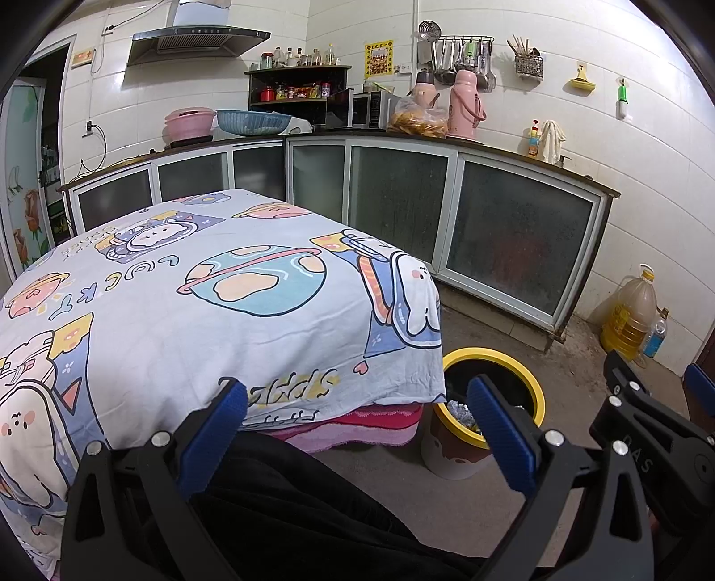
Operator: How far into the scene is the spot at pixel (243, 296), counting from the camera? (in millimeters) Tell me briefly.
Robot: Along the camera's viewing axis, the spot at pixel (243, 296) is 266 millimeters out.
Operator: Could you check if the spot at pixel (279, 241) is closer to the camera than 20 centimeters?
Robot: No
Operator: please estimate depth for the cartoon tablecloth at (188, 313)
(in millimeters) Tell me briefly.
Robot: Looking through the camera, the cartoon tablecloth at (188, 313) is about 232 millimeters away.
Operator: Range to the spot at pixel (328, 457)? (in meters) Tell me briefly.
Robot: The distance between the lens and the spot at pixel (328, 457) is 0.643 meters.
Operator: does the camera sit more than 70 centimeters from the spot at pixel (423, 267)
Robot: No
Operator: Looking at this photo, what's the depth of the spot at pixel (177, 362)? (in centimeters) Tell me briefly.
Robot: Looking through the camera, the spot at pixel (177, 362) is about 19.6 centimeters away.
